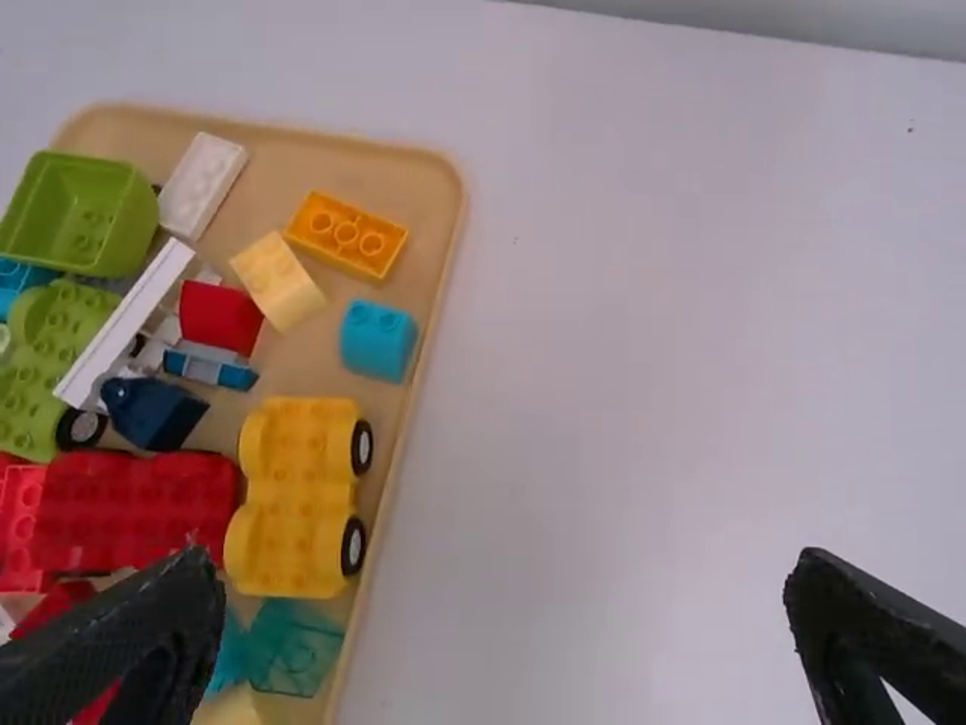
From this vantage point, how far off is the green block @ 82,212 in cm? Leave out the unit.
33.5
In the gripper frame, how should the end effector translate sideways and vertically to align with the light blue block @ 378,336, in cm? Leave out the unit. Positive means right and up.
[-6.0, -4.4]
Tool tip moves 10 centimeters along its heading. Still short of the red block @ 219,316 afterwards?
yes
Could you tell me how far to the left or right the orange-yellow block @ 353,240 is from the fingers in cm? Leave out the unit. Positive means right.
-7.8
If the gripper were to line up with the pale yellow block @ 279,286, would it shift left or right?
left
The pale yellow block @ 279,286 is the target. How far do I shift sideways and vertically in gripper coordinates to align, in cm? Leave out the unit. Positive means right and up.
[-11.7, -2.7]
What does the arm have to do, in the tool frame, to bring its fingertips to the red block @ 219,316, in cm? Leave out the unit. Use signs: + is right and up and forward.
[-14.6, -3.9, 21.9]
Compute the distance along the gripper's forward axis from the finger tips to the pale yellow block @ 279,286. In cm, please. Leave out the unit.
23.4
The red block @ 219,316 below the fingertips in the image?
no
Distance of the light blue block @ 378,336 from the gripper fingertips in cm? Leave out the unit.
21.7
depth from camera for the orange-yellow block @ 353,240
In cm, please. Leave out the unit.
32.2
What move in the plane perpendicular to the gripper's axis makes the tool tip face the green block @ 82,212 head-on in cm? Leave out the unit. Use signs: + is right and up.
[-23.8, 0.6]
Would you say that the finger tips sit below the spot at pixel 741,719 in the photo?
no
